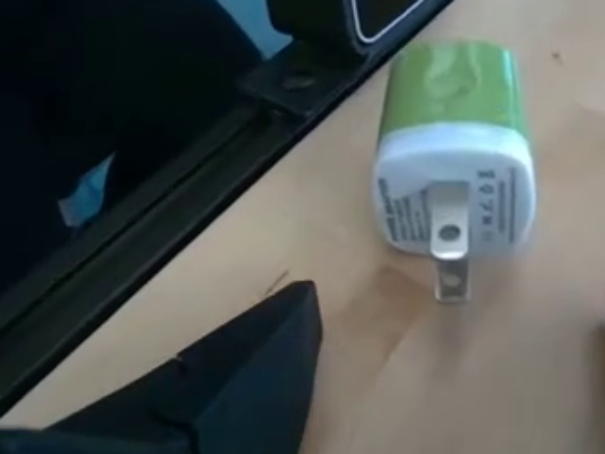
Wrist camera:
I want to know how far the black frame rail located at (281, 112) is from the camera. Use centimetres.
15 centimetres
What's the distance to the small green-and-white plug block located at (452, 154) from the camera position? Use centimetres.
10 centimetres
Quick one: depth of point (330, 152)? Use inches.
6 inches
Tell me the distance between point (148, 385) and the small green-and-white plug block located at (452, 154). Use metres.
0.06 metres
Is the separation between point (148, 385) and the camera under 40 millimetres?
No
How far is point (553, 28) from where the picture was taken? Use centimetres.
16 centimetres
